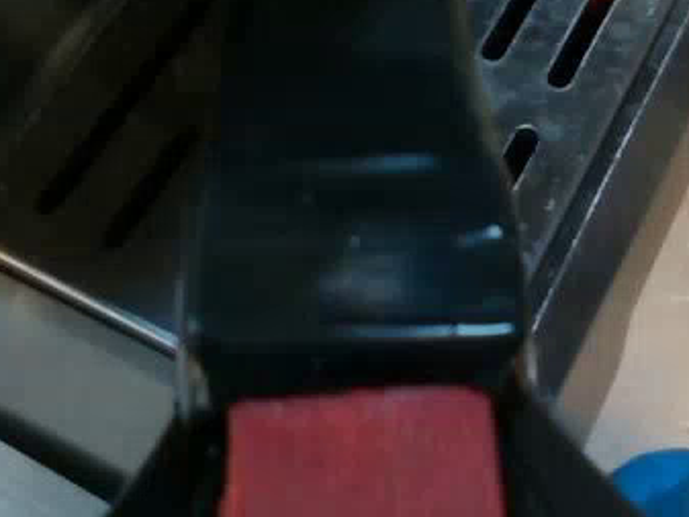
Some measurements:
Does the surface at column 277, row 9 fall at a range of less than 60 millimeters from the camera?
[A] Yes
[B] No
B

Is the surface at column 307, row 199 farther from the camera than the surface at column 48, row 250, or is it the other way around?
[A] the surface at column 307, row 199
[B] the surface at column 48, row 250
B

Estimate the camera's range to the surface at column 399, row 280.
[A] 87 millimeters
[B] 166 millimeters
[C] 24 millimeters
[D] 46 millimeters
A

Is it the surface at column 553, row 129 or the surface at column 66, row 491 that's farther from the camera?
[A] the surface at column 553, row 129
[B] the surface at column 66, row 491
A

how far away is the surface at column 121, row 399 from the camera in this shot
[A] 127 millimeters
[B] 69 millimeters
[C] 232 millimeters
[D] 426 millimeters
C

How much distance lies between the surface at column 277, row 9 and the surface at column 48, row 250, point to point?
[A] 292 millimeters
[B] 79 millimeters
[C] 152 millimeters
C

